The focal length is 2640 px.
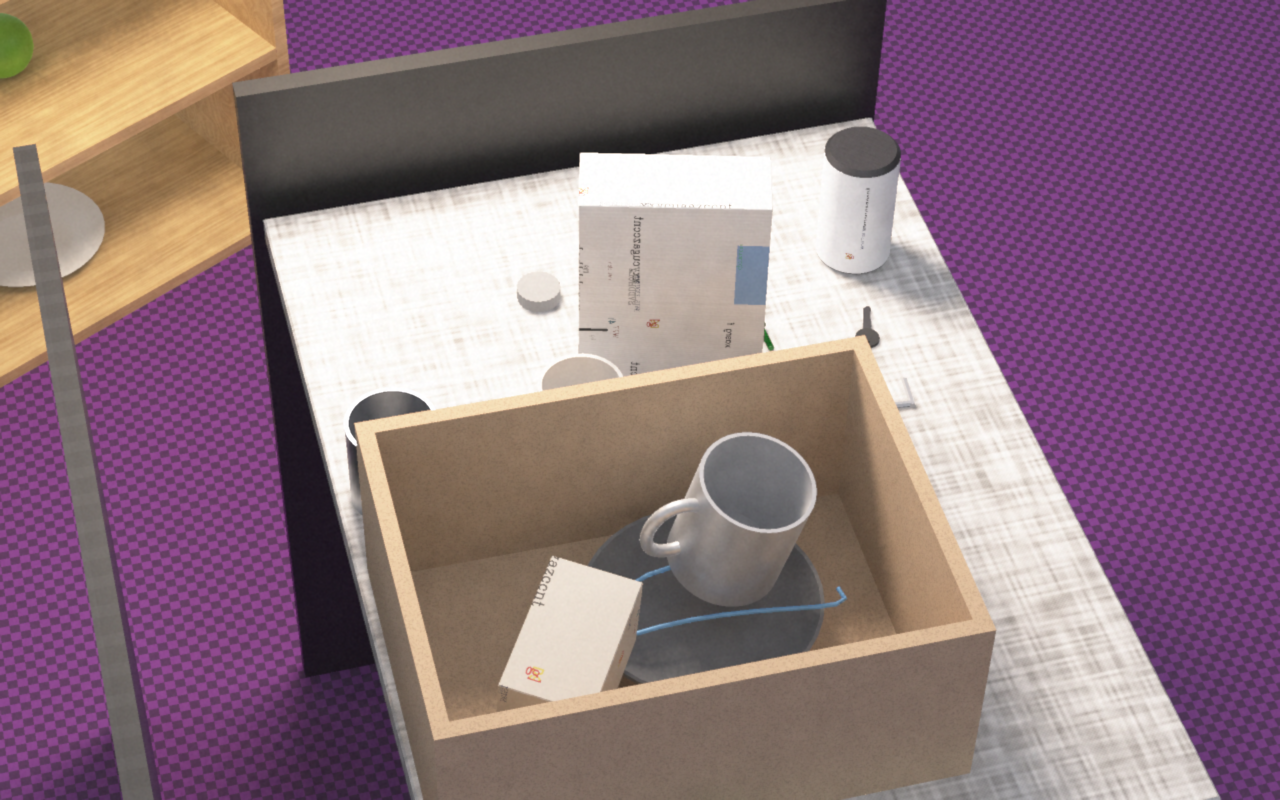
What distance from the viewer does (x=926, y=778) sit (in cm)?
196.0

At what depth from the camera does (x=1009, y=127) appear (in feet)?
11.627

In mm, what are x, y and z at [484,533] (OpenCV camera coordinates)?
(-122, 105, 2080)

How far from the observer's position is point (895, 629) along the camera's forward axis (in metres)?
2.057

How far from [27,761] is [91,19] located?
3.104ft

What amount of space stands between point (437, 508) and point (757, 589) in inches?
10.12

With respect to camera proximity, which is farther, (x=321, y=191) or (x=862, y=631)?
(x=321, y=191)

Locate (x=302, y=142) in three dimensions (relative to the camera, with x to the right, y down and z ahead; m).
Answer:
(-0.300, -0.229, 2.348)

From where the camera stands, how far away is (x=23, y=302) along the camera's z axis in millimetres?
3256

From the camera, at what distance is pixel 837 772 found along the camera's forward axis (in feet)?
6.314

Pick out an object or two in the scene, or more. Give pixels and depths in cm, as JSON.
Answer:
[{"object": "mug", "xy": [751, 498], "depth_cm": 203.7}, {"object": "box", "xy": [572, 637], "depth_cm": 189.3}]

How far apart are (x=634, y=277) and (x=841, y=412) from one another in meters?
0.201

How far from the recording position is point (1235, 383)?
3220 millimetres

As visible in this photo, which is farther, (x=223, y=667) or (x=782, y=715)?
(x=223, y=667)

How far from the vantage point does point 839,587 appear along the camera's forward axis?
200.2 centimetres

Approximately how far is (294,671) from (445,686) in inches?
35.80

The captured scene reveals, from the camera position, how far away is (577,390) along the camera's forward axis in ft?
6.564

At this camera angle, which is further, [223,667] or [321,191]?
[223,667]
